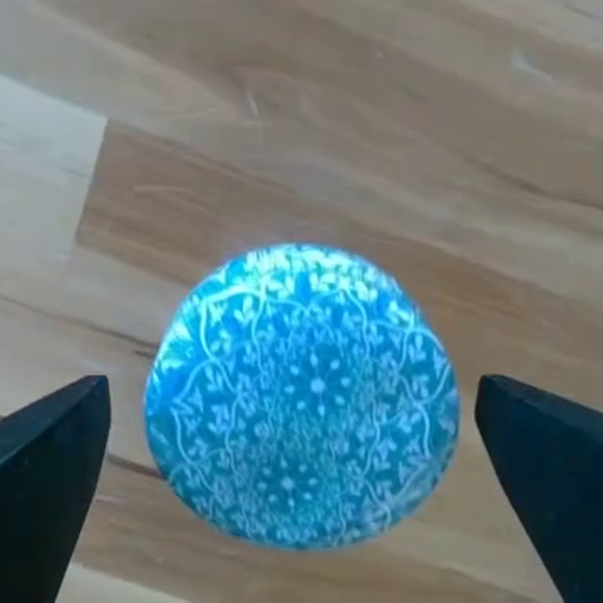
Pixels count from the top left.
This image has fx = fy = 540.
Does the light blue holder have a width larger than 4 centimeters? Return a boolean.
True
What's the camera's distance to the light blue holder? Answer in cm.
Approx. 10.1 centimeters.
